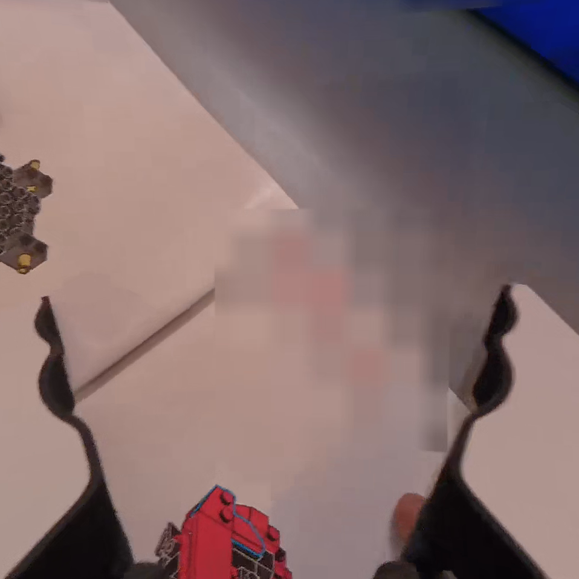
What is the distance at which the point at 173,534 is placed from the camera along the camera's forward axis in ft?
0.406

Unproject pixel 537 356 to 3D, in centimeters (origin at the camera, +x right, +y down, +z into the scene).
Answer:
(4.8, 1.3, 9.6)

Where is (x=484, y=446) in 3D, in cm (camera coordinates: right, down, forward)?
(3.1, 2.5, 7.6)

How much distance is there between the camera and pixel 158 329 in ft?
0.459

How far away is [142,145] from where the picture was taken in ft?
0.514

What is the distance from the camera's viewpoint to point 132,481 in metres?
0.127

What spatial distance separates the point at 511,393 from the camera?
8.6 centimetres

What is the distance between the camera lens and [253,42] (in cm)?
17.1

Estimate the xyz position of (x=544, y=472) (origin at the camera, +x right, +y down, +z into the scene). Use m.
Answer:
(0.038, 0.027, 0.072)

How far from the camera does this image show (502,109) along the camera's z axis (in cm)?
16.9

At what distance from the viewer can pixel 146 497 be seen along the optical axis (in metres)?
0.126

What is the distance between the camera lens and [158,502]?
0.413 feet
